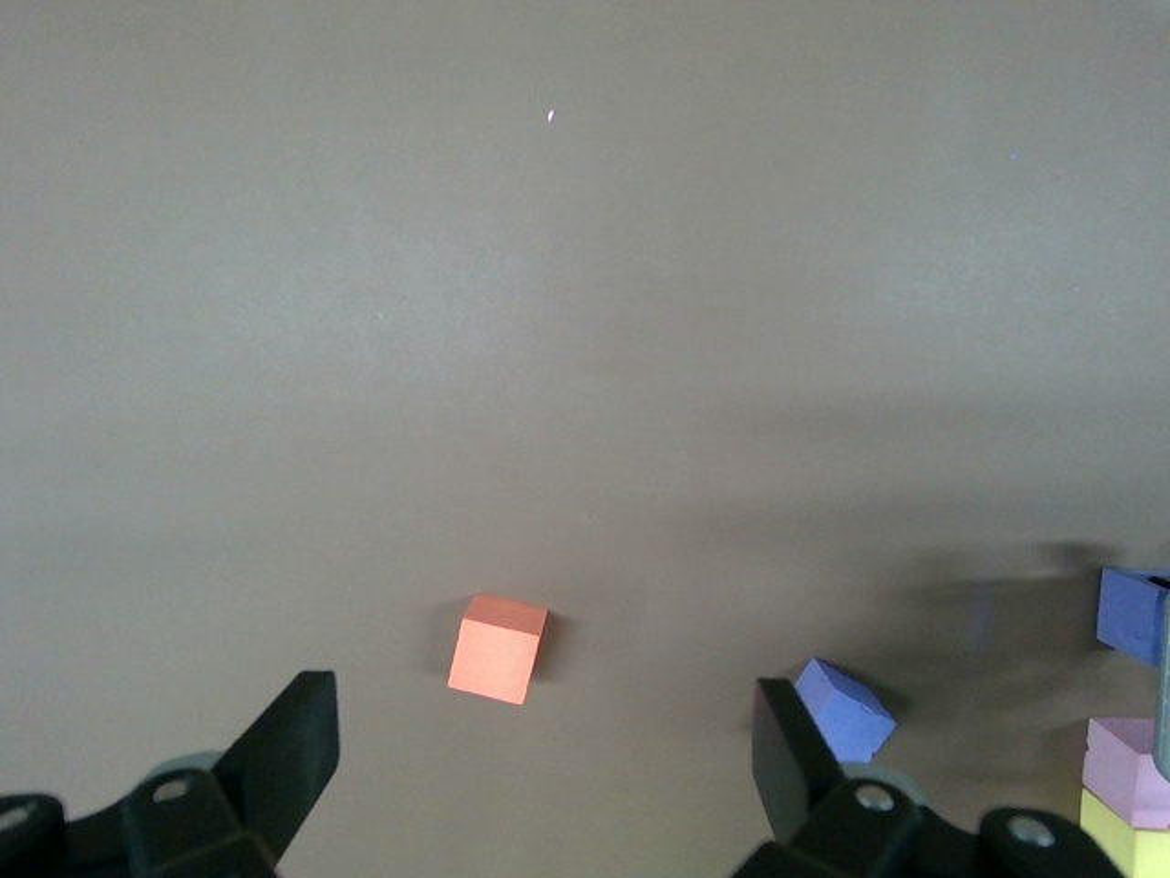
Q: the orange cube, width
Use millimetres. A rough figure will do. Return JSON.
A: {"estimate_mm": 60}
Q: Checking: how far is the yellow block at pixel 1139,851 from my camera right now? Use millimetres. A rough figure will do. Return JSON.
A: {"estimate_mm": 556}
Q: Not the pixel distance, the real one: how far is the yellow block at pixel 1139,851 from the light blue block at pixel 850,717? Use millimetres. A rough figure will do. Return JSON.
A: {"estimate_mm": 253}
